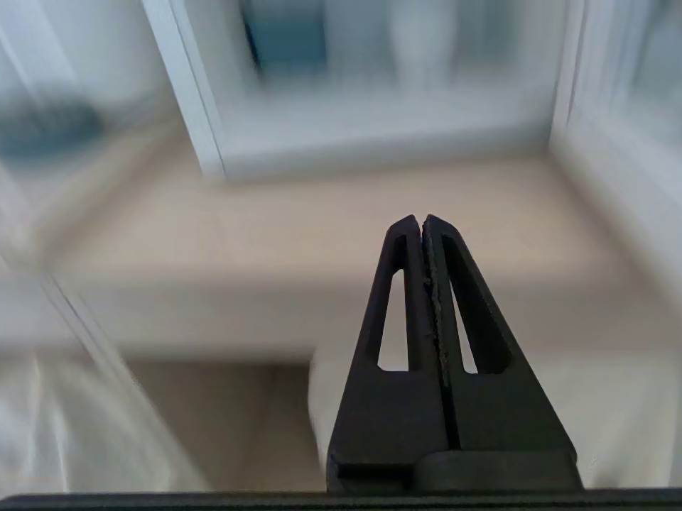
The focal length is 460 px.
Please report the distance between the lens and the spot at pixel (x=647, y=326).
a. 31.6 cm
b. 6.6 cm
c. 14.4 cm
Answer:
a.
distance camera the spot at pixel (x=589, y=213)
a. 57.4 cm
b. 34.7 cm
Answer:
b.
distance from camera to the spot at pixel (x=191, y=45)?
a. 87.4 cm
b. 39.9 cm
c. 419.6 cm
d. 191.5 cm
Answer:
b.
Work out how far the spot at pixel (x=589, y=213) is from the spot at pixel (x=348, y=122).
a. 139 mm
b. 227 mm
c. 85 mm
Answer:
b.
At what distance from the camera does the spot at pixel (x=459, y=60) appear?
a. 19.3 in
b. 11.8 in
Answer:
a.
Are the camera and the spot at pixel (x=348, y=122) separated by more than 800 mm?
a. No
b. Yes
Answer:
a.
